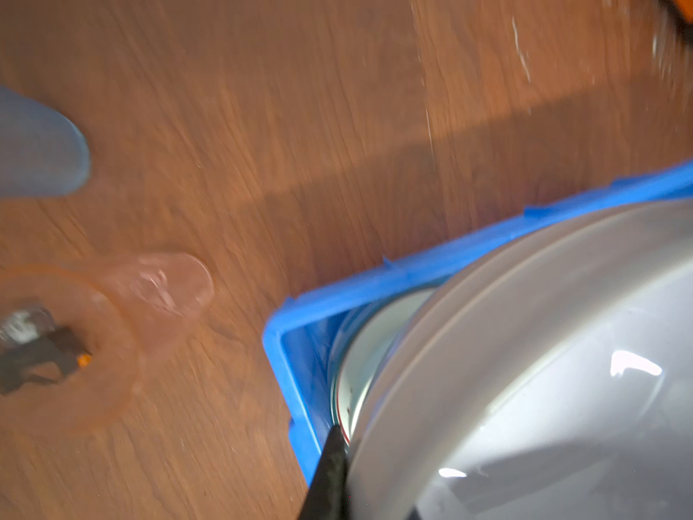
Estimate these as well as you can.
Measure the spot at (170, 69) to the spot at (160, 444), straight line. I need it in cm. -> I get 33.7 centimeters.
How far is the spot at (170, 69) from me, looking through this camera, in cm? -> Close to 25.8 centimeters.
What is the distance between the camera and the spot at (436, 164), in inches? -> Depth: 11.4 inches.
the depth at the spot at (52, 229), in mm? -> That's 269 millimeters.
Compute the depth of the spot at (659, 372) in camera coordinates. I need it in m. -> About 0.105 meters.
